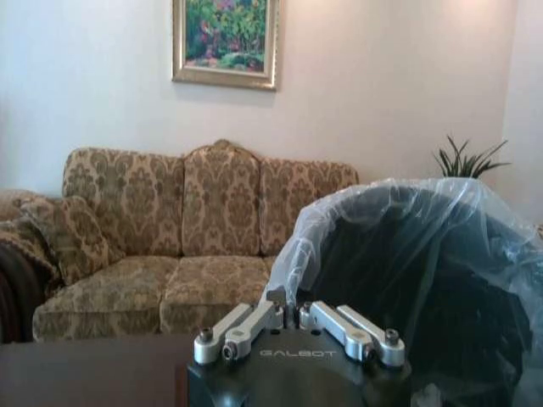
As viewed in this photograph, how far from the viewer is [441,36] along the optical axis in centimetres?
239.9

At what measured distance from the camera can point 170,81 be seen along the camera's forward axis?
208.6cm

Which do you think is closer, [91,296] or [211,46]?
[91,296]

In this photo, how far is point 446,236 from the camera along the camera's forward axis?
0.234 m

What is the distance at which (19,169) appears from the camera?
6.481 ft

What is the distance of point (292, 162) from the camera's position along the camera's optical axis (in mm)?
2035

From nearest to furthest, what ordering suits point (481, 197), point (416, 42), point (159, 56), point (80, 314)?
point (481, 197), point (80, 314), point (159, 56), point (416, 42)

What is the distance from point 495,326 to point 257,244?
1742 millimetres

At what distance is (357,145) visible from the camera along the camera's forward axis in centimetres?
236.4

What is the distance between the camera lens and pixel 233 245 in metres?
1.896

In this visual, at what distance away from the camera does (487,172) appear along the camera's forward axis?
262.7cm

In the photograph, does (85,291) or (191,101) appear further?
(191,101)

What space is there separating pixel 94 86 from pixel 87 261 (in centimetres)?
109.0

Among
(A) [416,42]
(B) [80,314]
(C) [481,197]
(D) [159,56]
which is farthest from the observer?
(A) [416,42]

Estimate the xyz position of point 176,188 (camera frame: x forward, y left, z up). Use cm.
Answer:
(187.7, 66.3, 8.3)

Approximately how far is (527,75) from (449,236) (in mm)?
3180

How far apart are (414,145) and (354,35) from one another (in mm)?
900

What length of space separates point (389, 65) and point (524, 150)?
1384mm

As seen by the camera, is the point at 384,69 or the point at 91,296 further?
the point at 384,69

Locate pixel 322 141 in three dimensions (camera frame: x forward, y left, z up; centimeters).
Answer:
(231.5, -41.3, 40.2)

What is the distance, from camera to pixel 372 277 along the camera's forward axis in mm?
251

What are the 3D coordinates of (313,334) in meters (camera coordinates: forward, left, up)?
(0.164, -0.024, -0.058)

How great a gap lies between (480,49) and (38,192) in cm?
374.4
